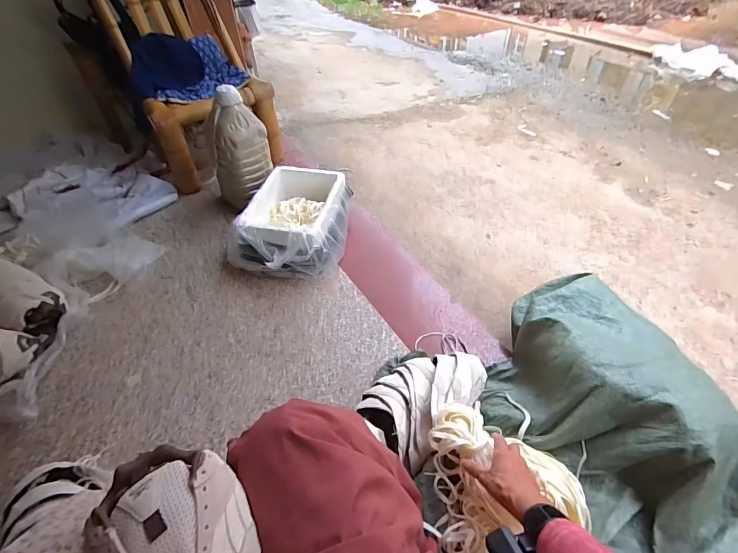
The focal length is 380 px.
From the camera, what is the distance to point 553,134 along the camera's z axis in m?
2.123

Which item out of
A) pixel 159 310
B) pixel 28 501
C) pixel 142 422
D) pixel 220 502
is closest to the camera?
pixel 220 502

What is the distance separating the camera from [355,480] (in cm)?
38.9

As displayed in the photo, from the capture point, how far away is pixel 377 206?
144.1 cm

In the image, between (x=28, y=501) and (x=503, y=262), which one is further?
(x=503, y=262)

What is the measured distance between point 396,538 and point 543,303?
0.661 meters

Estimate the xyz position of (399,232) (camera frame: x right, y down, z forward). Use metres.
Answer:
(0.107, -0.155, 1.335)

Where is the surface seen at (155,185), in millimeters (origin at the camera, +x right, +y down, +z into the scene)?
(-772, -329, 1385)

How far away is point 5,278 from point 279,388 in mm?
734

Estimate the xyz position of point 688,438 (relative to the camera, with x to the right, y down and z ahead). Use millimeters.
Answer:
(488, 248, 584)

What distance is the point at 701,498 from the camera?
0.597 metres

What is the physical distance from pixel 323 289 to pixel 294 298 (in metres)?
0.089

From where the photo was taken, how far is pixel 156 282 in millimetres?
1099

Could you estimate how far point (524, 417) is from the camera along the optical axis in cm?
73.0

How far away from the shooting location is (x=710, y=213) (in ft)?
5.391

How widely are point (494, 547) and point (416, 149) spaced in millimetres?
1686

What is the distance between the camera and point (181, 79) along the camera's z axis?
139.8 centimetres

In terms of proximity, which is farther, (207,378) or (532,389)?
(207,378)

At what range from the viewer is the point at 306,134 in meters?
1.818

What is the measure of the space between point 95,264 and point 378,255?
2.646ft

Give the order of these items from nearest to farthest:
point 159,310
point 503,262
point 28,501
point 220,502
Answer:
point 220,502
point 28,501
point 159,310
point 503,262

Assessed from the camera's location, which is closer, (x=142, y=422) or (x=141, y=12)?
(x=142, y=422)

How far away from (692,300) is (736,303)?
0.460 feet
